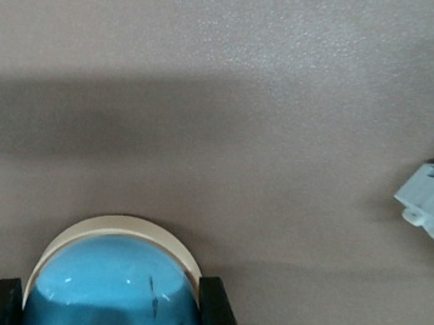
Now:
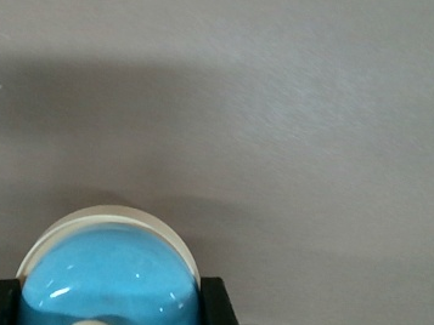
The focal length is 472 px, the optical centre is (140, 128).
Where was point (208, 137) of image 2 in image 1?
out of view
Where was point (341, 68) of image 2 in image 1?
out of view
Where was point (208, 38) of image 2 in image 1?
out of view
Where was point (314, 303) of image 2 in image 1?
out of view
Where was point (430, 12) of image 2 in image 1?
out of view
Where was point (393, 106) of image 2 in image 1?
out of view
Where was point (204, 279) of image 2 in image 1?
on the gripper
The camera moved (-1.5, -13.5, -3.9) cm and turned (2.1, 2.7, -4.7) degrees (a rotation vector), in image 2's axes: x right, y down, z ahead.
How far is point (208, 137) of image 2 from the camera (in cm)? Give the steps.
Match in image 1: out of view, so can't triangulate
Depth by eye ~ 19.1 cm
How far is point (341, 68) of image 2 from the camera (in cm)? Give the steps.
Match in image 1: out of view, so can't triangulate
Depth by eye ~ 18.6 cm
